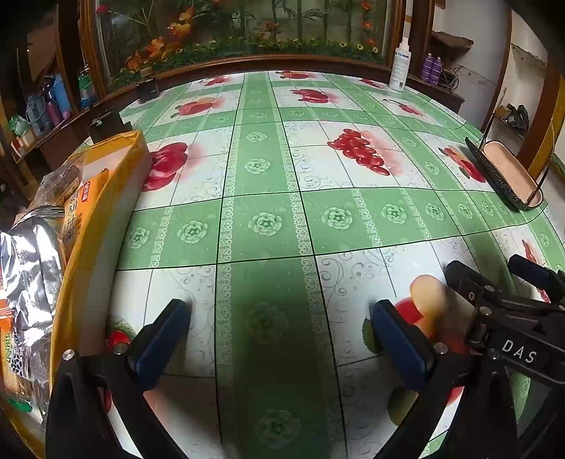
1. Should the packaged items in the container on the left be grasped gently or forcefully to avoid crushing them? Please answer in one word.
Gently
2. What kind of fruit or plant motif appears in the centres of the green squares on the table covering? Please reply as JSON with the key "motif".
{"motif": "flower"}
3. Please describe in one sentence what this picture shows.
A black robotic gripper is positioned over a table with a patterned covering, with a yellow-edged container of packaged items on the left and a small basket at the far right.
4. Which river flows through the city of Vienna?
The Danube flows through Vienna.
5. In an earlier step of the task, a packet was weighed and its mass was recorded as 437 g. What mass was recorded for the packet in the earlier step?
The recorded mass of the packet was 437 g.
6. Depth to the spot at (363, 400), please. (in cm)
~8.3 cm.
7. Tell me how far into the scene the yellow cardboard box at (116, 170) sits, measured from the camera. (in cm)
~12.5 cm.
